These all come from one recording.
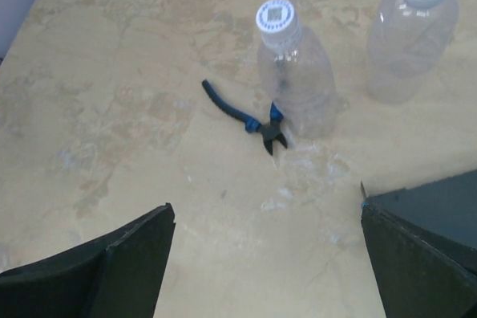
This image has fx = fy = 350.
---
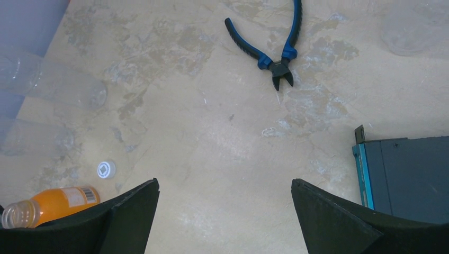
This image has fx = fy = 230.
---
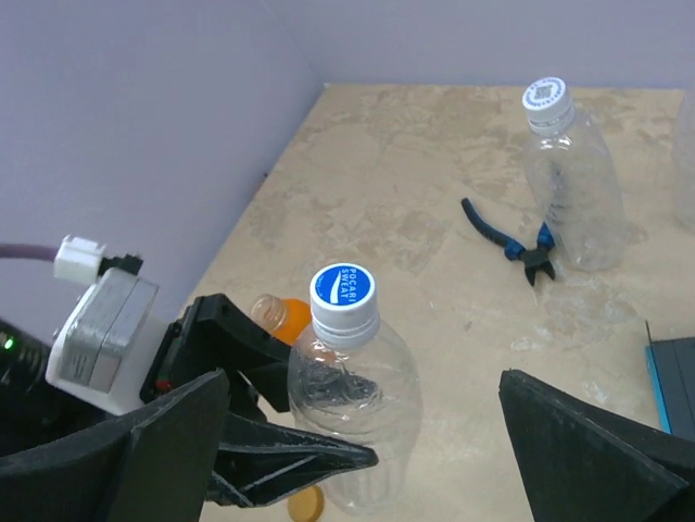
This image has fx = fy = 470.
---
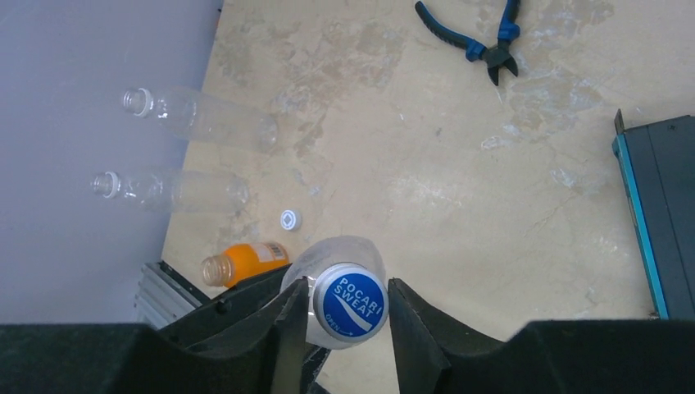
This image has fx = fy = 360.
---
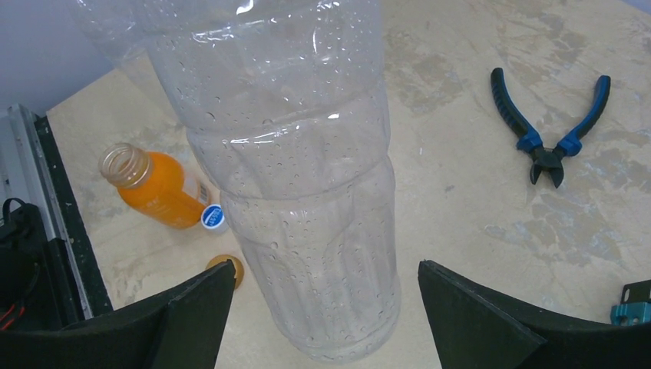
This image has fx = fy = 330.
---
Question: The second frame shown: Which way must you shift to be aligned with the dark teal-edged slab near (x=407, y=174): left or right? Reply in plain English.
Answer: Right, I think.

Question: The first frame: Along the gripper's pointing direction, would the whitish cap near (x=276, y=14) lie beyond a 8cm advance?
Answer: yes

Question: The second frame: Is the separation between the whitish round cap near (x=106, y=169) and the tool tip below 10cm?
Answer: no

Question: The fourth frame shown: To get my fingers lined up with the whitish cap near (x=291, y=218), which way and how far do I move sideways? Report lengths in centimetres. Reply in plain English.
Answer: 8.5cm left, approximately.

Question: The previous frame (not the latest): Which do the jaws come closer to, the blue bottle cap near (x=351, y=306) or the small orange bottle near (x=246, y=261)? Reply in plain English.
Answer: The blue bottle cap is nearest.

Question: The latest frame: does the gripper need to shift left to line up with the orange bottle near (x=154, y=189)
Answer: yes

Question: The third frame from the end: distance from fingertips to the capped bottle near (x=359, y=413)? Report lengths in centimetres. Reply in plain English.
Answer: Looks like 10.3cm.

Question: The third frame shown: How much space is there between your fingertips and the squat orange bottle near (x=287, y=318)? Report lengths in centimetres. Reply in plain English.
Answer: Looks like 37.6cm.

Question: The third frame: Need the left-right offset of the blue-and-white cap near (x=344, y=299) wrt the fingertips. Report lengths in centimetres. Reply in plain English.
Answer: Roughly 0.8cm left.

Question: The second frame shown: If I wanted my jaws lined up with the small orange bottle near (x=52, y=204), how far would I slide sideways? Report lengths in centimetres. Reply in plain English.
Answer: 25.5cm left.

